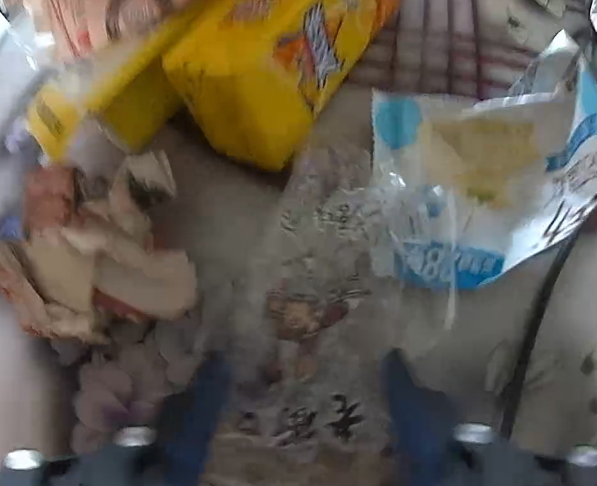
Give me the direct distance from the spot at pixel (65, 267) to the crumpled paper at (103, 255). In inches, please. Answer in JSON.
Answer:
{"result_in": 0.6}
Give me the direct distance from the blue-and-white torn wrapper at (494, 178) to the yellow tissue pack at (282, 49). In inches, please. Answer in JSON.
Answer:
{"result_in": 3.2}
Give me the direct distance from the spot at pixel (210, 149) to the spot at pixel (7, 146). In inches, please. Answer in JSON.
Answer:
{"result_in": 6.6}
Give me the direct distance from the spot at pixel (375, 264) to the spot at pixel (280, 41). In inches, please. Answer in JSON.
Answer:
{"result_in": 3.2}
